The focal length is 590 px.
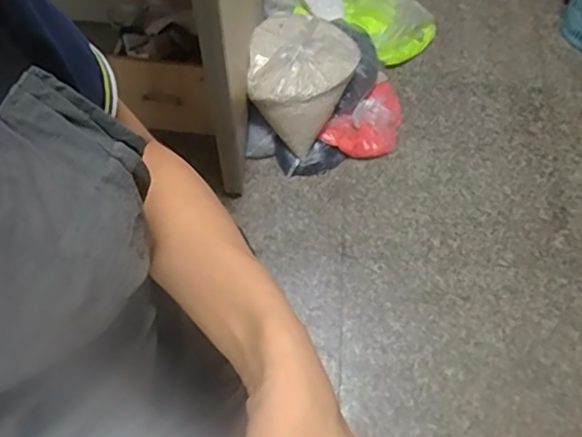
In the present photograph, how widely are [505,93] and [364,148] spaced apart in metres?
0.434

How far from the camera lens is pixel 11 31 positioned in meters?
0.253

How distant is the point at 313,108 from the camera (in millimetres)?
1352

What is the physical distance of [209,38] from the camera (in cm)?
100.7

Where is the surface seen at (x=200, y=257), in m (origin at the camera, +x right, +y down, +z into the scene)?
(-0.055, 0.024, 0.357)

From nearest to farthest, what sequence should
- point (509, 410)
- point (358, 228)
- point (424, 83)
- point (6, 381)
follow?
point (6, 381), point (509, 410), point (358, 228), point (424, 83)

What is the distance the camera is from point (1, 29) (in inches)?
9.80

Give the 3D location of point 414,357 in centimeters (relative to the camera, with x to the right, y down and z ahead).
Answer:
(27.2, 30.6, 129.3)

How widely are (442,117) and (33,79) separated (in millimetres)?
1420

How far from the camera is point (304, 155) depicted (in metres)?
1.471

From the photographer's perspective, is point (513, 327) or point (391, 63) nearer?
point (513, 327)

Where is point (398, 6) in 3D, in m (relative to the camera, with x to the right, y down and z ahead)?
(0.293, -0.577, 1.587)

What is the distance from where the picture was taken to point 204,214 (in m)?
0.371

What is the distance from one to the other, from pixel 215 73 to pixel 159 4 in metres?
0.625

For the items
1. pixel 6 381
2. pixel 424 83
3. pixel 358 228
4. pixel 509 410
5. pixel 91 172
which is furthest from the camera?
pixel 424 83

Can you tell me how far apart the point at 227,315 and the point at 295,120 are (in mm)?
1058

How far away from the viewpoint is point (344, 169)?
4.882ft

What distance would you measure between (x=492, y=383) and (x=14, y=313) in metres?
1.199

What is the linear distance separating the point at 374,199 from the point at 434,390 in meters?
0.473

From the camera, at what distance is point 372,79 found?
58.86 inches

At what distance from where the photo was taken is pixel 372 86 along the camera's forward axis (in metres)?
1.493

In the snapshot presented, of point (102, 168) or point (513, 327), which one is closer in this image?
point (102, 168)

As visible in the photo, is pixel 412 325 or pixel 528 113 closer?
pixel 412 325
